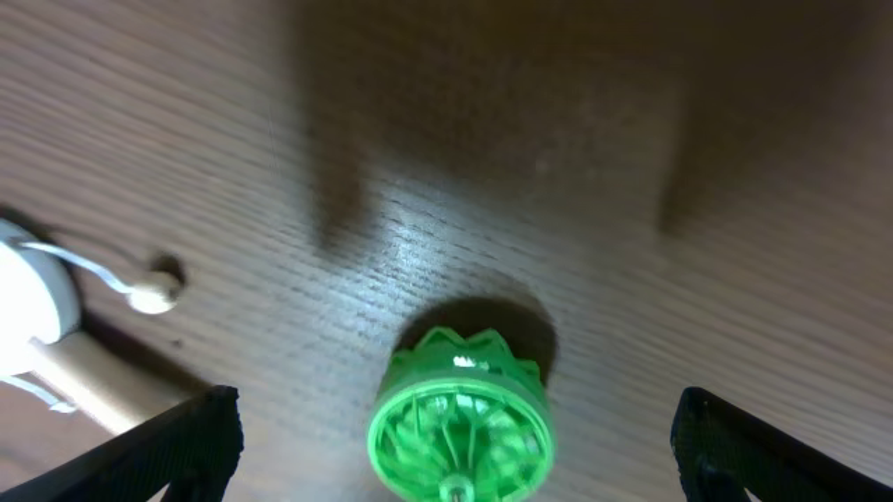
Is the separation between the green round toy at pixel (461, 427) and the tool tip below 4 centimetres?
yes

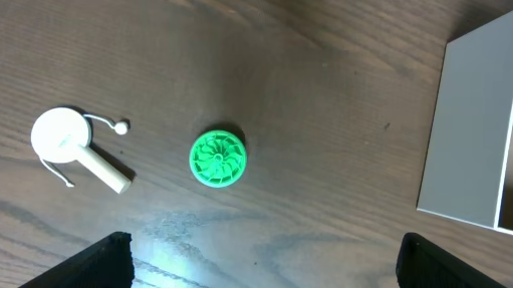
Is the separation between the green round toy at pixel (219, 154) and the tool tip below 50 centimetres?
yes

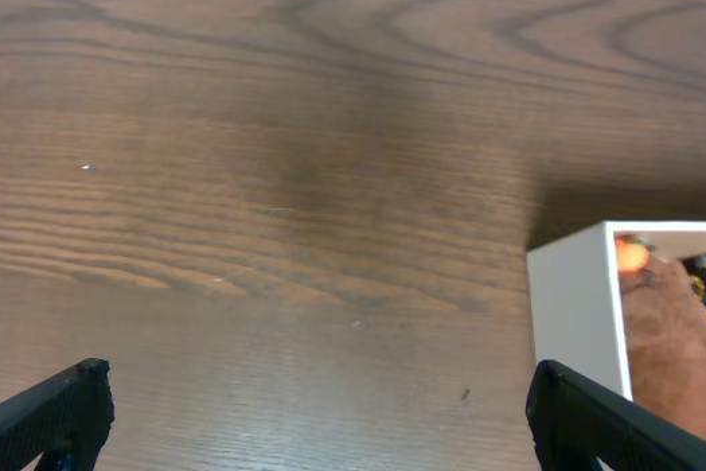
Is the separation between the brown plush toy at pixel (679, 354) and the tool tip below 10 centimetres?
no

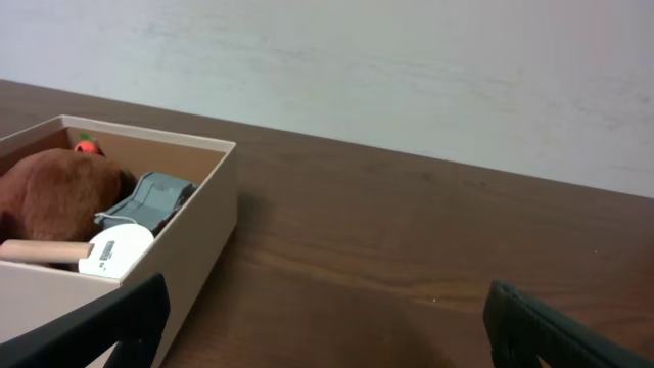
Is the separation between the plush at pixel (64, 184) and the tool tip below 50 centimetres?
yes

